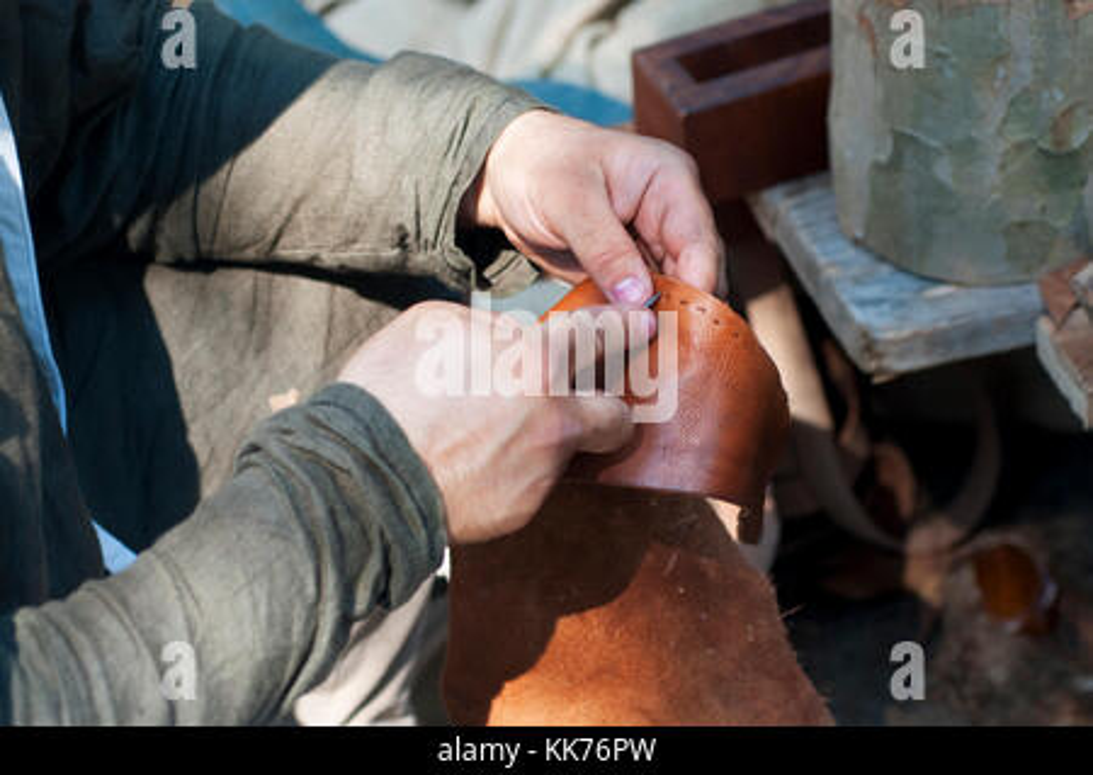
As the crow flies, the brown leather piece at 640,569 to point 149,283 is 274 millimetres.
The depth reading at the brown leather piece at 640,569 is 839 millimetres.
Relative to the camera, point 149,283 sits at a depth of 909 millimetres.
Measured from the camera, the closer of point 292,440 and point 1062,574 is point 292,440.
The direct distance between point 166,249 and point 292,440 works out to 230 millimetres.
